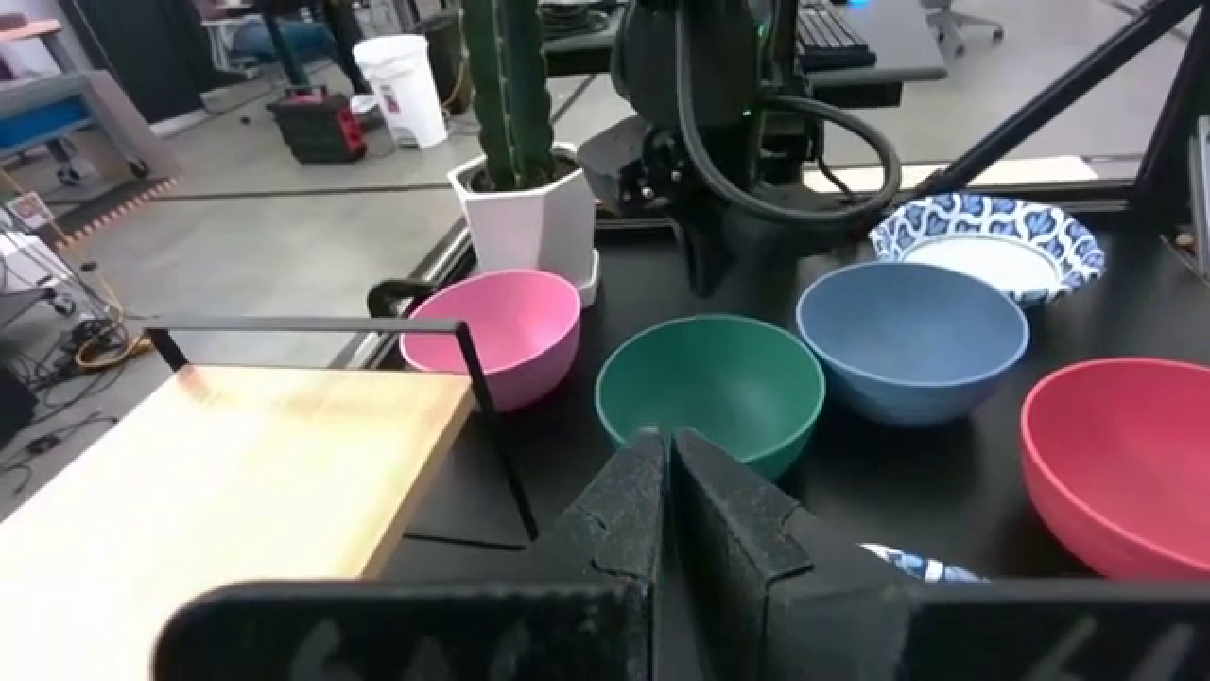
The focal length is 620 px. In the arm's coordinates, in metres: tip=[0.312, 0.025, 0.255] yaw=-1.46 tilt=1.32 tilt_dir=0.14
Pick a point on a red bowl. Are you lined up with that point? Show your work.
Red bowl: pixel (1116, 415)
Where the gripper would land if lowered straight down: below the picture
Error right in the picture ≈ 0.277 m
Error up in the picture ≈ 0.206 m
Picture right, in the arm's axes = (cos(yaw), sin(yaw)) = (cos(-1.46), sin(-1.46)) = (0.111, -0.994)
Picture up, in the arm's axes = (-sin(yaw), cos(yaw)) = (0.994, 0.111)
Move = error right × picture right + error up × picture up = 0.277 × (0.111, -0.994) + 0.206 × (0.994, 0.111) = (0.236, -0.252) m
Target = tip + move = (0.312, 0.025) + (0.236, -0.252) = (0.548, -0.227) m
Length of the move = √(0.236² + (-0.252)²) = 0.345 m
Lined up (within 0.02 m)? 0.345 ≥ 0.02, so no
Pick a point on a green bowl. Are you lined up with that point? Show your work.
Green bowl: pixel (715, 375)
Where the gripper would land if lowered straight down: below the picture
Error right in the picture ≈ 0.043 m
Error up in the picture ≈ 0.297 m
Picture right, in the arm's axes = (cos(yaw), sin(yaw)) = (cos(-1.46), sin(-1.46)) = (0.111, -0.994)
Picture up, in the arm's axes = (-sin(yaw), cos(yaw)) = (0.994, 0.111)
Move = error right × picture right + error up × picture up = 0.043 × (0.111, -0.994) + 0.297 × (0.994, 0.111) = (0.300, -0.010) m
Target = tip + move = (0.312, 0.025) + (0.300, -0.010) = (0.612, 0.015) m
Length of the move = √(0.300² + (-0.010)²) = 0.300 m
Lined up (within 0.02 m)? 0.300 ≥ 0.02, so no
